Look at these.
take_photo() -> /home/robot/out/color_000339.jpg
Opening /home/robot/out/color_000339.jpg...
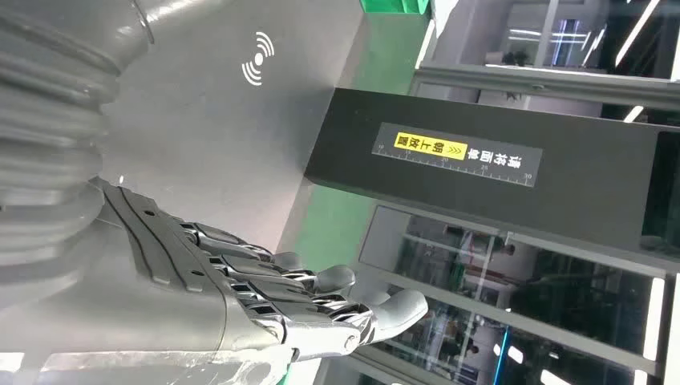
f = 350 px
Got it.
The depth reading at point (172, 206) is 31 cm.
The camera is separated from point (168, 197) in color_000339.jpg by 30 cm.
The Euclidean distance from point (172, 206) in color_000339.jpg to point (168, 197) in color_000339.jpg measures 1 cm.
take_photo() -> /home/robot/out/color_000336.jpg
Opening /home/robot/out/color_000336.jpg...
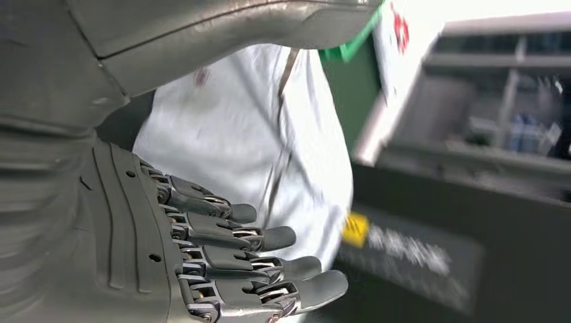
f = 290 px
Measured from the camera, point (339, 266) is 23 cm away.
